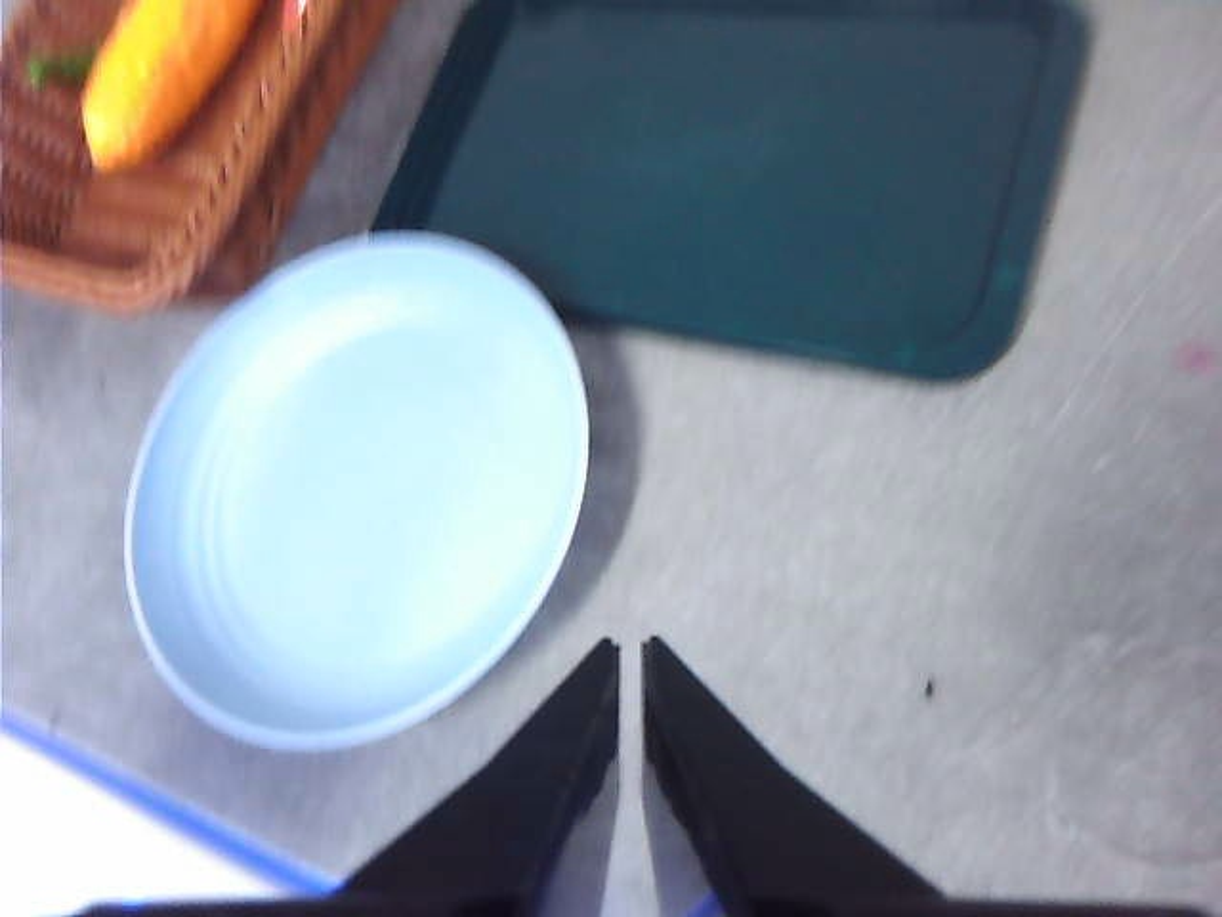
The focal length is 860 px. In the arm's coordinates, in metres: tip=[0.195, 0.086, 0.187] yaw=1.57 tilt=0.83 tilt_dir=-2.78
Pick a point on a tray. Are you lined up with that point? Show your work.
Tray: at (764, 172)
Where the gripper would land if lowered vertically: (815, 743)
Error right in the image ≈ -0.001 m
Error up in the image ≈ 0.207 m
Image right, in the arm's axes = (cos(yaw), sin(yaw)) = (cos(1.57), sin(1.57)) = (0.001, 1.000)
Image up, in the arm's axes = (-sin(yaw), cos(yaw)) = (-1.000, 0.001)
Move = error right × image right + error up × image up = -0.001 × (0.001, 1.000) + 0.207 × (-1.000, 0.001) = (-0.207, -0.001) m
Goal = tip + move = (0.195, 0.086) + (-0.207, -0.001) = (-0.012, 0.085) m
Length of the move = √((-0.207)² + (-0.001)²) = 0.207 m
Lined up (within 0.02 m)? 0.207 ≥ 0.02, so no
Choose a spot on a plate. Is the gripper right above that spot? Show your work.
Plate: at (354, 488)
Where the gripper would land if lowered vertically: (815, 743)
Error right in the image ≈ -0.176 m
Error up in the image ≈ 0.100 m
Image right, in the arm's axes = (cos(yaw), sin(yaw)) = (cos(1.57), sin(1.57)) = (0.001, 1.000)
Image up, in the arm's axes = (-sin(yaw), cos(yaw)) = (-1.000, 0.001)
Move = error right × image right + error up × image up = -0.176 × (0.001, 1.000) + 0.100 × (-1.000, 0.001) = (-0.100, -0.176) m
Goal = tip + move = (0.195, 0.086) + (-0.100, -0.176) = (0.095, -0.090) m
Length of the move = √((-0.100)² + (-0.176)²) = 0.202 m
Lined up (within 0.02 m)? 0.202 ≥ 0.02, so no
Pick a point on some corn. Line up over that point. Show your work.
Corn: at (163, 65)
Where the gripper would land if lowered vertically: (815, 743)
Error right in the image ≈ -0.263 m
Error up in the image ≈ 0.295 m
Image right, in the arm's axes = (cos(yaw), sin(yaw)) = (cos(1.57), sin(1.57)) = (0.001, 1.000)
Image up, in the arm's axes = (-sin(yaw), cos(yaw)) = (-1.000, 0.001)
Move = error right × image right + error up × image up = -0.263 × (0.001, 1.000) + 0.295 × (-1.000, 0.001) = (-0.295, -0.263) m
Goal = tip + move = (0.195, 0.086) + (-0.295, -0.263) = (-0.100, -0.177) m
Length of the move = √((-0.295)² + (-0.263)²) = 0.395 m
Lined up before moving (within 0.02 m)? 0.395 ≥ 0.02, so no
